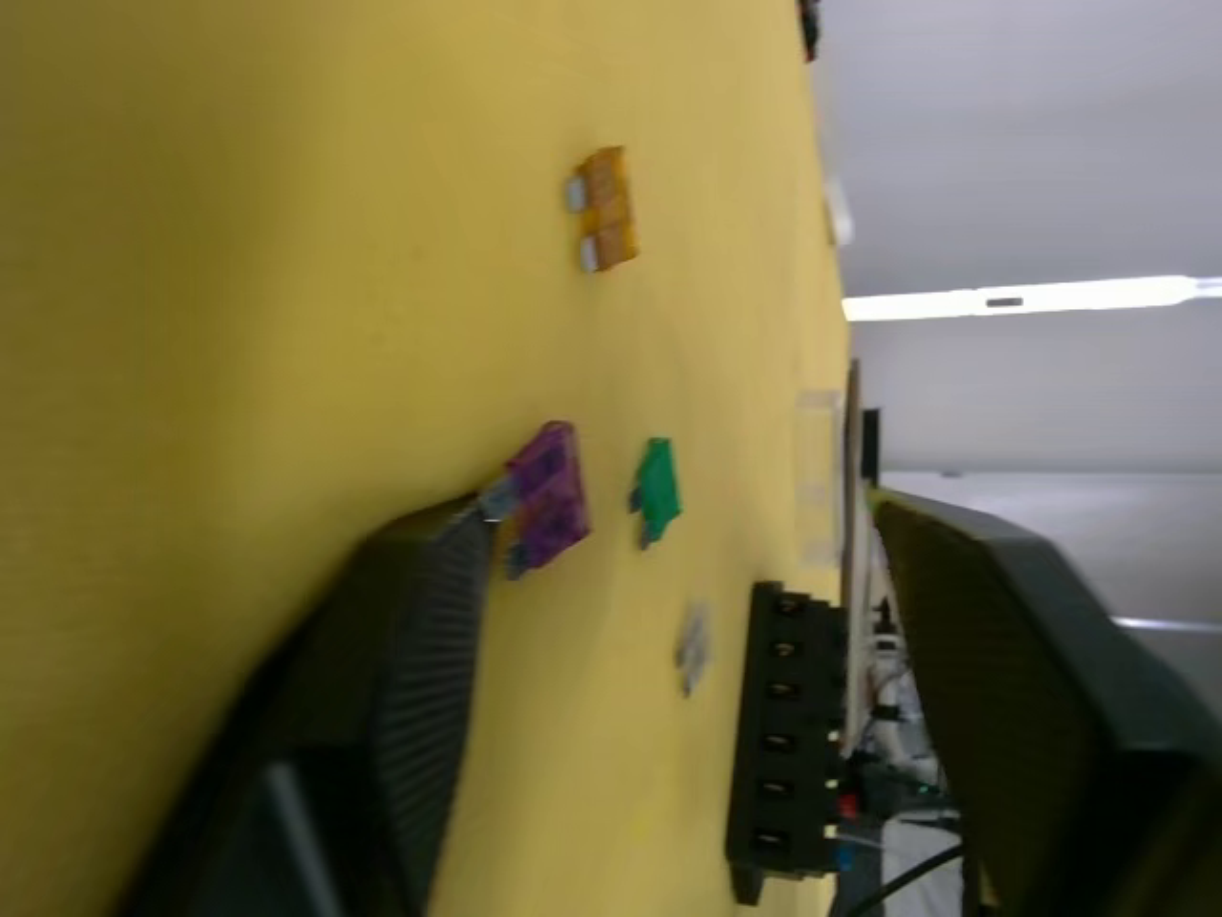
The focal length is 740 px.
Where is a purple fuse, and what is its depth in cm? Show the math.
Location: (545, 472)
Endpoints: (547, 425), (547, 562)
Size in the image = 562 - 425 = 137 px
Physical size ~ 2.0 cm
Distance from the camera = focal length * physical size / size in the image = 740 * 2.0 / 137 = 10.8 cm
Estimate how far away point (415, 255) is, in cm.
8.2
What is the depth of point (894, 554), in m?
0.097
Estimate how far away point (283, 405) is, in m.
0.064
